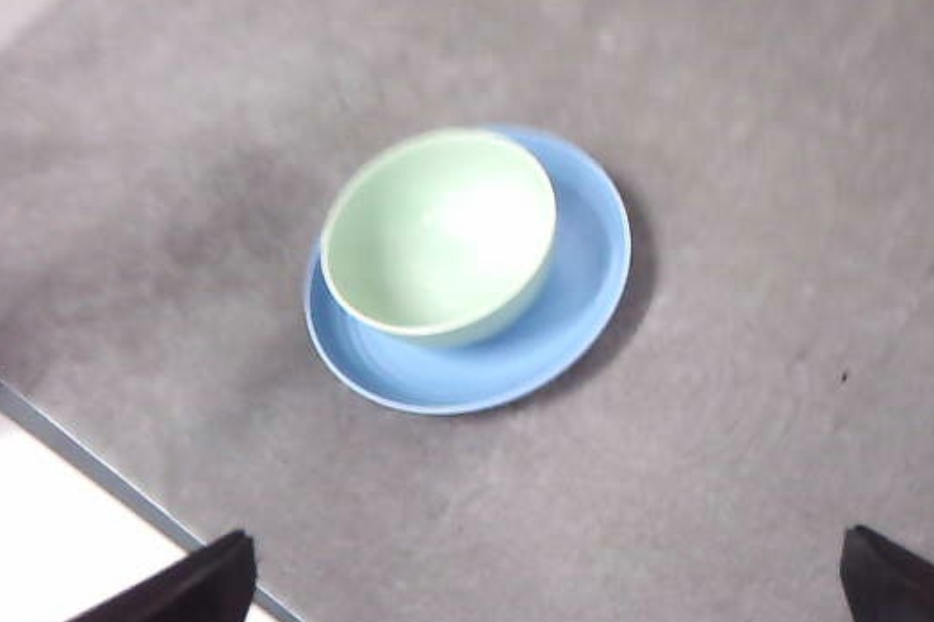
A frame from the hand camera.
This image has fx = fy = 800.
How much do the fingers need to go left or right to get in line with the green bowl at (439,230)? 0.068 m to the left.
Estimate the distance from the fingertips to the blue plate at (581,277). 0.354 m.
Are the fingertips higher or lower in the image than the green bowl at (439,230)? Lower.
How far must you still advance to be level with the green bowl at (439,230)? 0.387 m.
